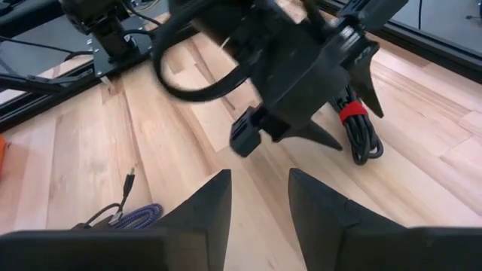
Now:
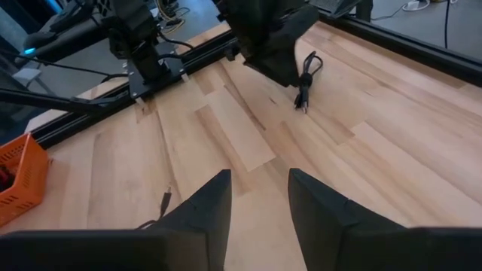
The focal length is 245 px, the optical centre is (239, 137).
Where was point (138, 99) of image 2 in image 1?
[103, 78]
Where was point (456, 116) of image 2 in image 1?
[417, 94]
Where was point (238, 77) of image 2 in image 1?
[209, 55]
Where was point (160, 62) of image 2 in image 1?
[126, 38]
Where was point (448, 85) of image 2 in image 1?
[413, 64]
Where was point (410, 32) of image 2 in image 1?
hidden
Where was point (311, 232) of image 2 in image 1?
on the gripper
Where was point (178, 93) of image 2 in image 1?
[147, 72]
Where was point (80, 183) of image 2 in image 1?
[40, 167]
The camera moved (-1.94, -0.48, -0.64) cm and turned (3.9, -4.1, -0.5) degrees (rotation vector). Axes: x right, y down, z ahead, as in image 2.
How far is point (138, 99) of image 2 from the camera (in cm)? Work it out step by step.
Same point in image 1: (103, 78)
Lens distortion: small
With the camera's turn undone = (103, 78) rotated by (-3.9, 4.1, 0.5) degrees = (127, 96)
Shift in x = 127 − 138 = -11 px
Pixels from centre = 127 − 239 = -112 px
Depth = (focal length × move right − pixels from centre × move ahead) ÷ shift = (245 × (-1.94) − (-112) × (-0.64)) ÷ (-11) = (-475.3 − 71.68) ÷ (-11) = -546.98 ÷ (-11) = 49.7 cm
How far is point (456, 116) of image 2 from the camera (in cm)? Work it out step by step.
Same point in image 1: (417, 94)
Lens distortion: small
With the camera's turn undone = (417, 94) rotated by (-3.9, 4.1, 0.5) degrees = (444, 111)
Shift in x = 444 − 456 = -12 px
Pixels from centre = 444 − 239 = 205 px
Depth = (focal length × move right − pixels from centre × move ahead) ÷ shift = (245 × (-1.94) − 205 × (-0.64)) ÷ (-12) = (-475.3 − (-131.2)) ÷ (-12) = -344.1 ÷ (-12) = 28.7 cm
